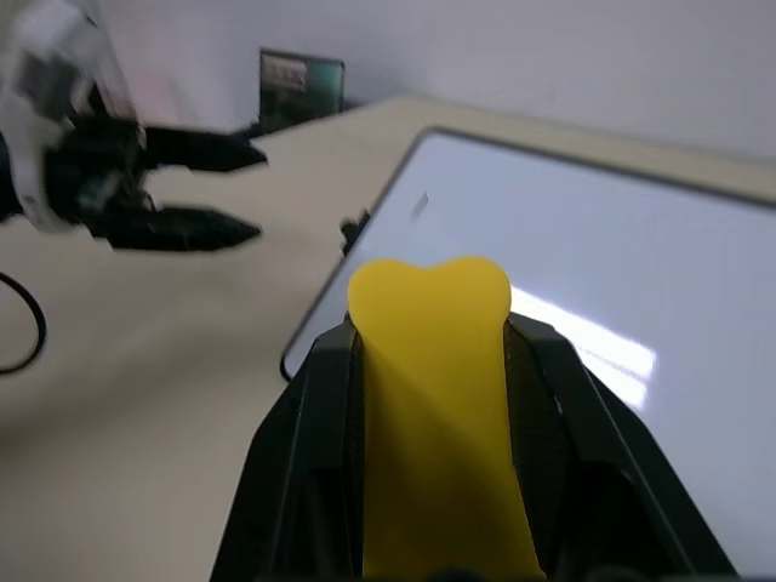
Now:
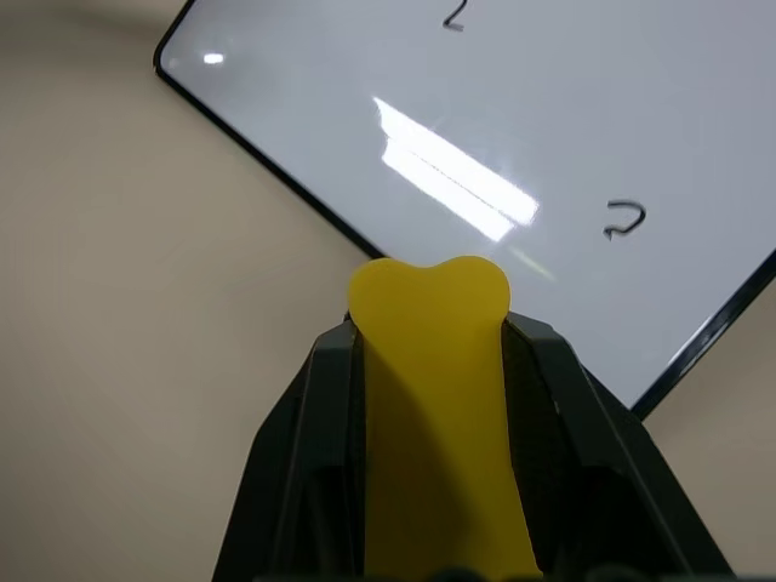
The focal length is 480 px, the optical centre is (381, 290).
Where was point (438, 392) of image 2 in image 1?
moved
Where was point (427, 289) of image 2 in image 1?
moved
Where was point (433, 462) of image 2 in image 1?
moved
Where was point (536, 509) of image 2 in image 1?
on the gripper
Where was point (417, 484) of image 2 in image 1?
moved
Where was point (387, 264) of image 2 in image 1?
moved
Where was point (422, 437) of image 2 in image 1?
moved
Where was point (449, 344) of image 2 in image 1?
moved
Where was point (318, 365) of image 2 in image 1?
on the gripper
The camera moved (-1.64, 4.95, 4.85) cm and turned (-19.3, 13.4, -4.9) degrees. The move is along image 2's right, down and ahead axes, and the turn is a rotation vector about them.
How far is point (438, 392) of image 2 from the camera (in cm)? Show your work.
Match in image 1: it moved, so can't triangulate
Estimated depth ≈ 8.8 cm
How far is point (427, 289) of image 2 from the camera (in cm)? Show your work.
Match in image 1: it moved, so can't triangulate
Estimated depth ≈ 9.5 cm
